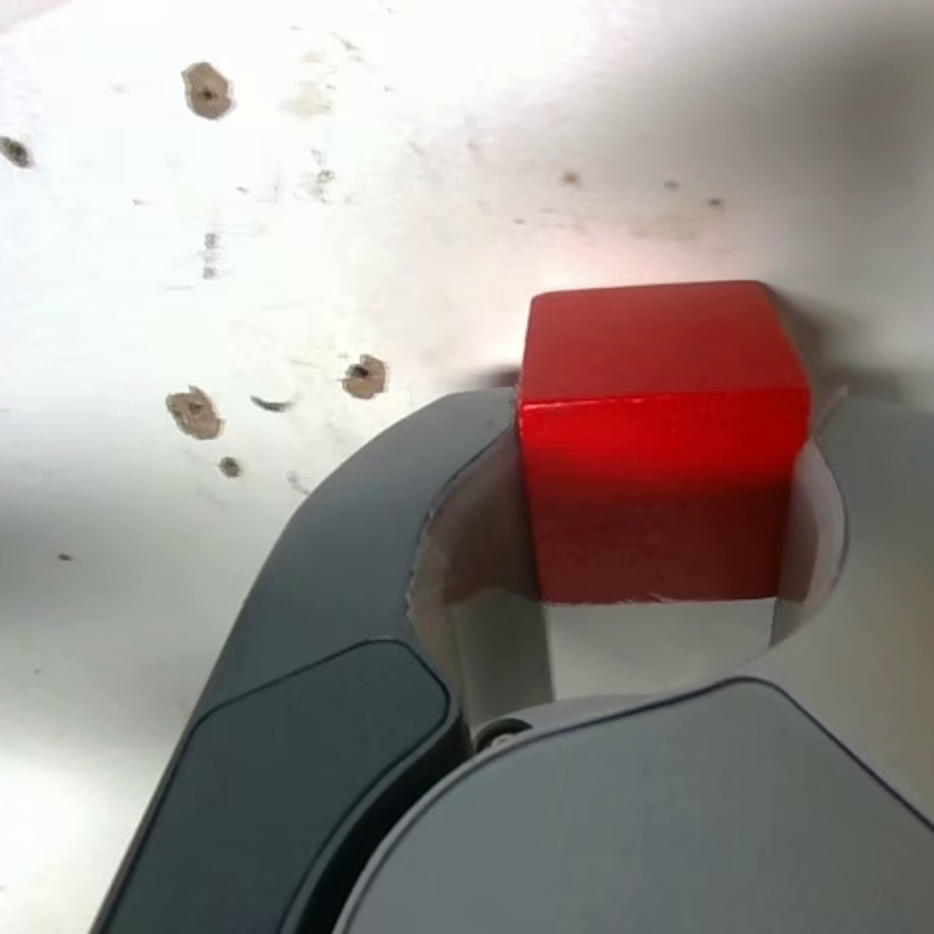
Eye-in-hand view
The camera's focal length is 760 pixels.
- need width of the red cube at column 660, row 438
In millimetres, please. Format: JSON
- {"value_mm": 38}
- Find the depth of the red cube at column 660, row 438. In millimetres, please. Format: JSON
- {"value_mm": 102}
